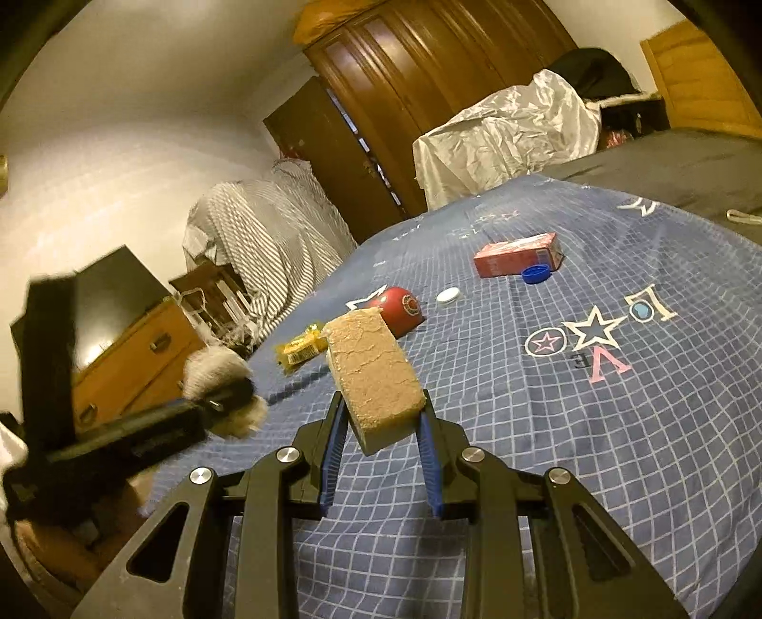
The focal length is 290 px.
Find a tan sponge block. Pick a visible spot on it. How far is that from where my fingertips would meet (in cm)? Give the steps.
Where the fingertips would meet: pixel (382, 404), depth ≈ 12.9 cm
Tan sponge block: pixel (374, 376), depth ≈ 10.9 cm
Forward = object depth − fingertip depth = 10.9 − 12.9 = -2.0 cm
Right of the fingertips ≈ -0.3 cm
Down from the fingertips ≈ -1.7 cm
Straight-line distance = √(forward² + right² + down²) = √((-2.0)² + (-0.3)² + (-1.7)²) = 2.6 cm
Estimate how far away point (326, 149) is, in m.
2.339
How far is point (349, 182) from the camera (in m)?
2.447
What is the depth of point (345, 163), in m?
2.357
